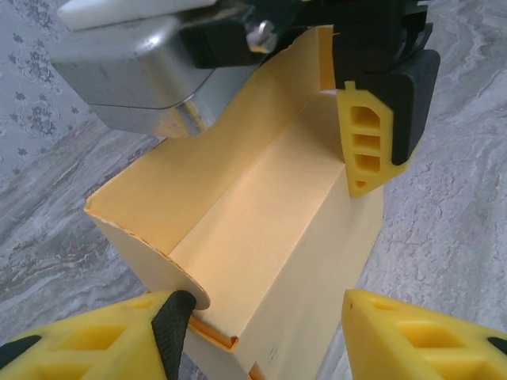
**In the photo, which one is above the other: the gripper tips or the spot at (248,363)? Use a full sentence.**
In the photo, the gripper tips are above the spot at (248,363).

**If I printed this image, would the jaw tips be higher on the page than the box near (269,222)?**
No.

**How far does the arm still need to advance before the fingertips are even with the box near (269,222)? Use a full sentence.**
The axial distance from the jaws to the box near (269,222) is 31 mm.

